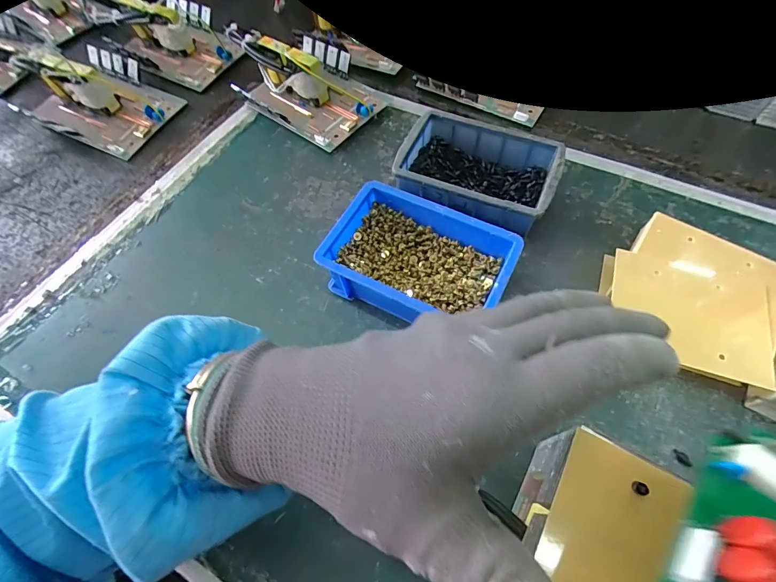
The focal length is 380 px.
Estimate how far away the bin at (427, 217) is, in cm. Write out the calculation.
Edge pixels: (329, 231), (502, 296)
Actual span ≈ 16.1 cm
Span in the image = √((502 - 329)² + (296 - 231)²) = 185 px
Distance from the camera = focal length × actual span / span in the image = 380 × 16.1 / 185 = 33.1 cm
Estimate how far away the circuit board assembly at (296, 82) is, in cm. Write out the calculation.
Edge pixels: (226, 32), (372, 118)
Actual span ≈ 20.6 cm
Span in the image = √((372 - 226)² + (118 - 32)²) = 169 px
Distance from the camera = focal length × actual span / span in the image = 380 × 20.6 / 169 = 46.3 cm
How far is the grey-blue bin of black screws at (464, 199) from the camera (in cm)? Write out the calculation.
Edge pixels: (405, 137), (554, 196)
Actual span ≈ 15.7 cm
Span in the image = √((554 - 405)² + (196 - 137)²) = 160 px
Distance from the camera = focal length × actual span / span in the image = 380 × 15.7 / 160 = 37.3 cm
